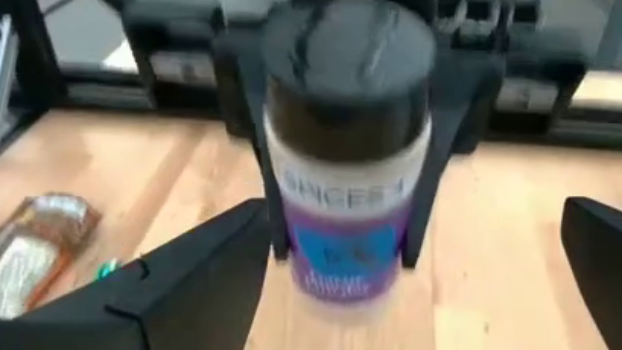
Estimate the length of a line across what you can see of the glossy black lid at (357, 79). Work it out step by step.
Physical size ≈ 3.8 cm
Opposite edges: (268, 79), (428, 79)
Apparent size = 428 − 268 = 160 px
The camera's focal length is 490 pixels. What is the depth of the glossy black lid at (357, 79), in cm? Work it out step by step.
Distance = focal length × physical size / apparent size = 490 × 3.8 / 160 = 11.6 cm
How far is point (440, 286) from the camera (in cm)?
37.5
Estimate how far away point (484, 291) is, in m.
0.374
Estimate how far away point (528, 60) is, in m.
0.189
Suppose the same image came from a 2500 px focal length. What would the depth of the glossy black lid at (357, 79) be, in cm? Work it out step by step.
Distance = focal length × physical size / apparent size = 2500 × 3.8 / 160 = 59.4 cm
